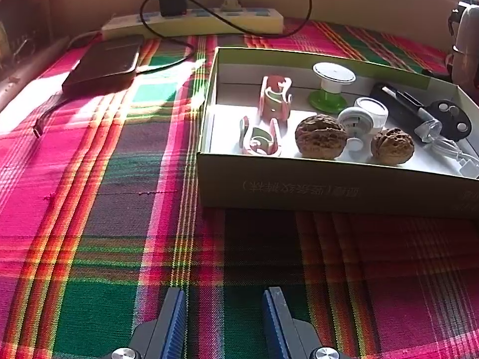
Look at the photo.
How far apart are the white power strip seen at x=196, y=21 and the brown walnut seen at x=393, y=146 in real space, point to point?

0.321 metres.

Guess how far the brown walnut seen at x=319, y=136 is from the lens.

0.166 metres.

